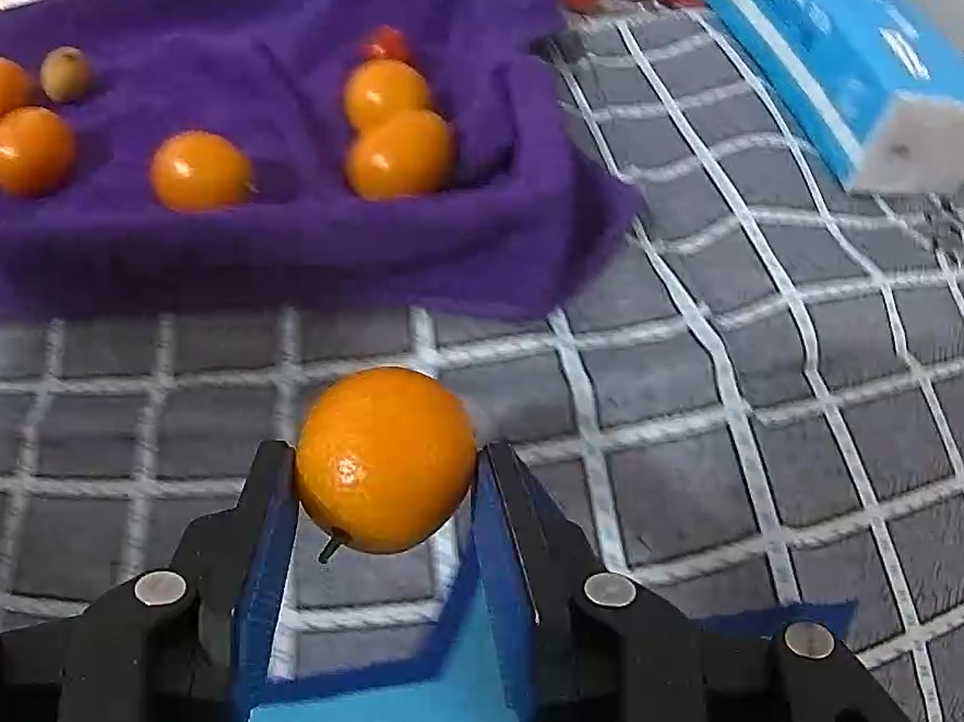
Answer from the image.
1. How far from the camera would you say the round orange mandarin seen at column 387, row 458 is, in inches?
4.2
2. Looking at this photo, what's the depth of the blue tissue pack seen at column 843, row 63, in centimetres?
20.9
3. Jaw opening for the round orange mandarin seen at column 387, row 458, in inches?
1.2
